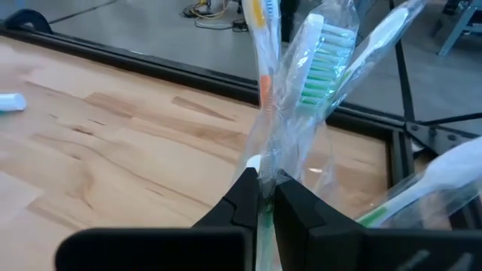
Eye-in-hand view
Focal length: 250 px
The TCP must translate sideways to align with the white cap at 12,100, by 31 centimeters to the left.
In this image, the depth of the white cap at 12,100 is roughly 32 centimeters.
